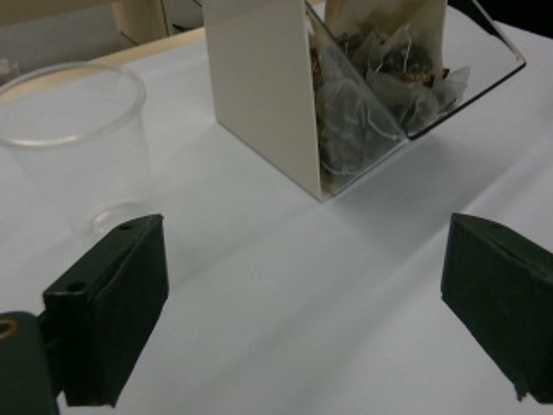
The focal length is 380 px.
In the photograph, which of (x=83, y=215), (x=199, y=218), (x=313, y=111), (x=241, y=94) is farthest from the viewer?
(x=241, y=94)

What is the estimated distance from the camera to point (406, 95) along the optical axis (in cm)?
19.8

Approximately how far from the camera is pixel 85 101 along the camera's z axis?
20.1cm

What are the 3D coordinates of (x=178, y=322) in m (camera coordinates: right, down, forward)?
(-0.052, 0.061, 0.199)

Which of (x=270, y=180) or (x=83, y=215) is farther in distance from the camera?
(x=270, y=180)

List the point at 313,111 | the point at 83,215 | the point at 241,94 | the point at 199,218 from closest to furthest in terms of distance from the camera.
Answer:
the point at 83,215 → the point at 313,111 → the point at 199,218 → the point at 241,94

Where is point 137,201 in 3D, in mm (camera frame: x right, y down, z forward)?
(-75, -3, 202)

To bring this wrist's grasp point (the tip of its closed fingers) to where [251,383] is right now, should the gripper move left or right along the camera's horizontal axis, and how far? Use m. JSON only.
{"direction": "left", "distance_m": 0.022}

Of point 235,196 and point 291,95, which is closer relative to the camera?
point 291,95

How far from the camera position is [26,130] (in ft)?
0.62

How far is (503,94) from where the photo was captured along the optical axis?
365 mm

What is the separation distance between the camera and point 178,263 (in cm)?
22.4

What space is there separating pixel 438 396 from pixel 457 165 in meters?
0.18

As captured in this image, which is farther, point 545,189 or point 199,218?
point 545,189

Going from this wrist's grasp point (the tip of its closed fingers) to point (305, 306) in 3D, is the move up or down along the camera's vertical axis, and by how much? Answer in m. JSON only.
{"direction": "down", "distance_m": 0.047}

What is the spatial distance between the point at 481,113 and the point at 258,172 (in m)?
0.22

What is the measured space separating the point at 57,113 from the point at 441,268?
0.23m

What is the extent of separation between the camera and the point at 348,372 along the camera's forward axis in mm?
183

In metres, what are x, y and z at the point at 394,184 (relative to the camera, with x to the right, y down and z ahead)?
(0.087, -0.017, 0.275)

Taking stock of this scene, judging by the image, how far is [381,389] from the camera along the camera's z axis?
17.8cm

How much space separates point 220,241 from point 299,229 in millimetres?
51

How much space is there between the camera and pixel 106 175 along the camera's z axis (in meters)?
0.17

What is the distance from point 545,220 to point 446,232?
0.07 m

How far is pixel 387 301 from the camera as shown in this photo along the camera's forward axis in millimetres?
210

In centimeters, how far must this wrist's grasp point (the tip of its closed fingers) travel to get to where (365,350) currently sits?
10.8

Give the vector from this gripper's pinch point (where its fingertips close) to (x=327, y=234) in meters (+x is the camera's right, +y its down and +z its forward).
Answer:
(0.023, 0.010, 0.128)

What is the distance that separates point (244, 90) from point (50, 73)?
0.389 ft
